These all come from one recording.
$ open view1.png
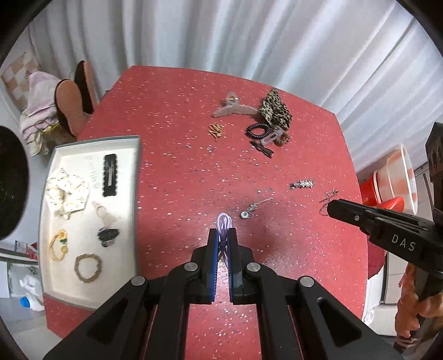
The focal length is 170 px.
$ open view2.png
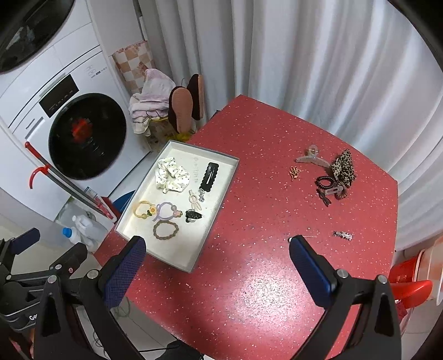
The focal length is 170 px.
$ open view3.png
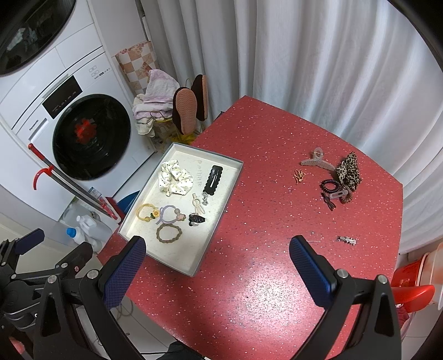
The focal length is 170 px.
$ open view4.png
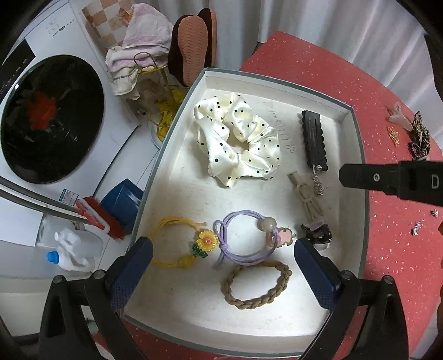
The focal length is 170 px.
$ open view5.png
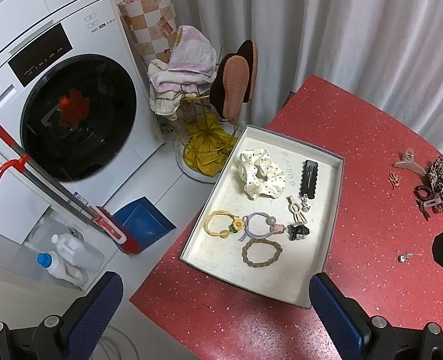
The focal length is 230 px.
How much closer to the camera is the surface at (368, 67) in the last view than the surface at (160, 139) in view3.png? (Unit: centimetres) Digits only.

62.2

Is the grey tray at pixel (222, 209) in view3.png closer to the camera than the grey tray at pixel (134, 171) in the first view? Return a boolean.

false

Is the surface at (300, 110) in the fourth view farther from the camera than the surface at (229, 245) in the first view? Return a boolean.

true

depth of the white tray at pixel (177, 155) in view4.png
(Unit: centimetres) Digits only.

17.9

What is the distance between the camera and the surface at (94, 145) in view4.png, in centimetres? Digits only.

60.9

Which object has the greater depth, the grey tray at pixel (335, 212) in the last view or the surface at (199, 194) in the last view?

surface at (199, 194) in the last view

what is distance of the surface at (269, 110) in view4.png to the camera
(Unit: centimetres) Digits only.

19.6

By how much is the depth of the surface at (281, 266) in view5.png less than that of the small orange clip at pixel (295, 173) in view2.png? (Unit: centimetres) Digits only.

9.6

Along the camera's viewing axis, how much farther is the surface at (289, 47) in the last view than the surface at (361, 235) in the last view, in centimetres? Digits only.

35.6

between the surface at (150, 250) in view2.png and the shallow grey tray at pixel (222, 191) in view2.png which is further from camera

shallow grey tray at pixel (222, 191) in view2.png

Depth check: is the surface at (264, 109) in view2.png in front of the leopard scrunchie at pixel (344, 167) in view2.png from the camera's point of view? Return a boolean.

false

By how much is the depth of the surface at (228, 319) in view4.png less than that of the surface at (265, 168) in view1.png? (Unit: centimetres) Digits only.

21.1

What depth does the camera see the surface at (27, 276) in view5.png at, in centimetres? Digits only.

53.7

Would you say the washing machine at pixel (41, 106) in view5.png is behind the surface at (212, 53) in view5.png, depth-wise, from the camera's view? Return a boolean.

false

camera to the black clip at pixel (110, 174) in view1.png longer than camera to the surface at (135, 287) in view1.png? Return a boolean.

true

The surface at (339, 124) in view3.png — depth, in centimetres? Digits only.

49.5

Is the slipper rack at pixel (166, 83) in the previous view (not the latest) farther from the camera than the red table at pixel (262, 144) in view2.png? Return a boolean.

true

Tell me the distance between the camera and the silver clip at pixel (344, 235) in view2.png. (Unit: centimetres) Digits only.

33.4

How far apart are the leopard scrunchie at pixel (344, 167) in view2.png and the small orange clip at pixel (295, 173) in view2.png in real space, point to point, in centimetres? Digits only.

16.1

